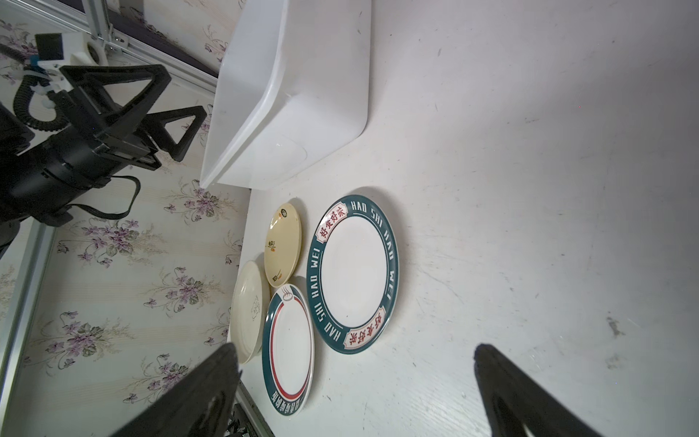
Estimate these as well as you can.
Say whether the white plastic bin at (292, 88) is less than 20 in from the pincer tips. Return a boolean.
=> True
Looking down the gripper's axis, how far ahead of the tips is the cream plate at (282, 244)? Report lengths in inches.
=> Around 14.2 in forward.
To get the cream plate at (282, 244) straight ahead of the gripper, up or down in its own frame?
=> To aim directly at the cream plate at (282, 244), the end effector must shift, in its own frame, down.
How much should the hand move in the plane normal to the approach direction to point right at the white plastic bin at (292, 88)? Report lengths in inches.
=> Move the gripper 2.6 in left and 3.4 in up.
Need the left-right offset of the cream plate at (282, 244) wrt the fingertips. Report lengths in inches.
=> It comes to 5.7 in left.
